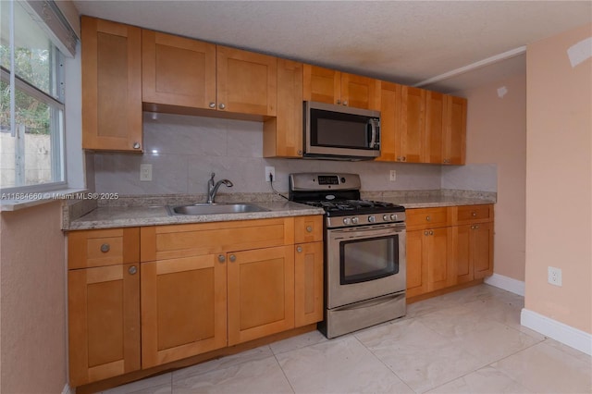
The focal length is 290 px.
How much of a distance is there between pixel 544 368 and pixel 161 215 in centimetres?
236

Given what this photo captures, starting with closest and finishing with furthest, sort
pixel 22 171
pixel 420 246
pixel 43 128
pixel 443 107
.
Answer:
pixel 22 171 < pixel 43 128 < pixel 420 246 < pixel 443 107

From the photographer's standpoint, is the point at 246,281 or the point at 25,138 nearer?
the point at 25,138

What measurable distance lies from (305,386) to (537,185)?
6.75 feet

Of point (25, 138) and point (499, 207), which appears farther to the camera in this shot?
point (499, 207)

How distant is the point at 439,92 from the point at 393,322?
2.39 meters

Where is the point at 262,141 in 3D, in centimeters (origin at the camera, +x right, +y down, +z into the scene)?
(-28, -47, 239)

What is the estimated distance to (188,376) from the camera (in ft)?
5.29

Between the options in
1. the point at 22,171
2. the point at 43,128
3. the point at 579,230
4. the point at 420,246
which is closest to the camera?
the point at 22,171

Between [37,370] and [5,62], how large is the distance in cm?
117

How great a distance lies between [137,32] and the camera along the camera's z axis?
5.63 ft

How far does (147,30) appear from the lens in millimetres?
1749

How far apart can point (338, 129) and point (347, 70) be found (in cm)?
63

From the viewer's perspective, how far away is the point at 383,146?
2609 millimetres

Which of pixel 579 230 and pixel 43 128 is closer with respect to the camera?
pixel 43 128

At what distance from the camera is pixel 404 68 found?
8.29 feet

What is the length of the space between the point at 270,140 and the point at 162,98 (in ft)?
2.64

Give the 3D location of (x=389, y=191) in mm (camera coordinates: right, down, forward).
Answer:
(1004, -54, 3070)

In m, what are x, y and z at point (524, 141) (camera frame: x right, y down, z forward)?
(2.10, -0.52, 2.65)

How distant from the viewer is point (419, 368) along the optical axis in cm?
166

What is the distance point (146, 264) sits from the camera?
1506 millimetres

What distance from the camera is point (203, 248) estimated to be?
162 cm

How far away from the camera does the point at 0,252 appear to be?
2.84 feet
